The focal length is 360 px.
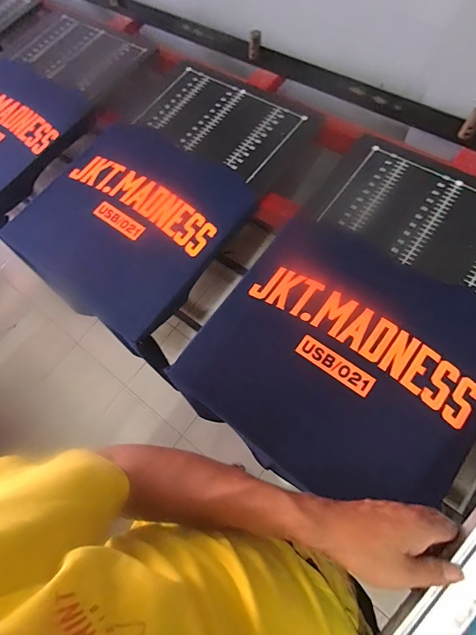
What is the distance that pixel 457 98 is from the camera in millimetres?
684

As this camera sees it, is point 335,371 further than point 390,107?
No

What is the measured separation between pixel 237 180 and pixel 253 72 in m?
0.313

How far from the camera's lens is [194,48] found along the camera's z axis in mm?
847

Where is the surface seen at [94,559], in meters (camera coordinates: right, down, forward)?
(-0.093, 0.156, 0.232)

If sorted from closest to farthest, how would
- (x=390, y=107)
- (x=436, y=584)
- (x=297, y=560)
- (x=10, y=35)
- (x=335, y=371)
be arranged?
(x=436, y=584), (x=297, y=560), (x=335, y=371), (x=390, y=107), (x=10, y=35)

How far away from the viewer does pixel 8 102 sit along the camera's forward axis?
0.824 m

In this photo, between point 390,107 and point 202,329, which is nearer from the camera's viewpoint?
point 202,329

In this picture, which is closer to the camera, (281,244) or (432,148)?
(281,244)

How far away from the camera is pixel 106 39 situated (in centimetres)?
89.3

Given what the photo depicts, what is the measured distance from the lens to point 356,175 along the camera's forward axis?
675mm

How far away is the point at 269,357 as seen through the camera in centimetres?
57.8

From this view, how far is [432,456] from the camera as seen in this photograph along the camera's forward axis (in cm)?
50.3

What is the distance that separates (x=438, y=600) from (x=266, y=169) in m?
0.661

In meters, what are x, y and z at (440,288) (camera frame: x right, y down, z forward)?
(0.315, -0.046, 0.588)

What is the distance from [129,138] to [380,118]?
541mm

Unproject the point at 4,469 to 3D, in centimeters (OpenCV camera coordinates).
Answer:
(-22.9, 14.9, 34.3)

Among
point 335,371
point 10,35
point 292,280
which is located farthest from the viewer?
point 10,35

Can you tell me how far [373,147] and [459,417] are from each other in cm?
49.2

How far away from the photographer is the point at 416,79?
717 mm

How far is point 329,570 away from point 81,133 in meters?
0.932

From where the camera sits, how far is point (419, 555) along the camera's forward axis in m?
0.328

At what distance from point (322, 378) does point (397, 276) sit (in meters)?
0.209
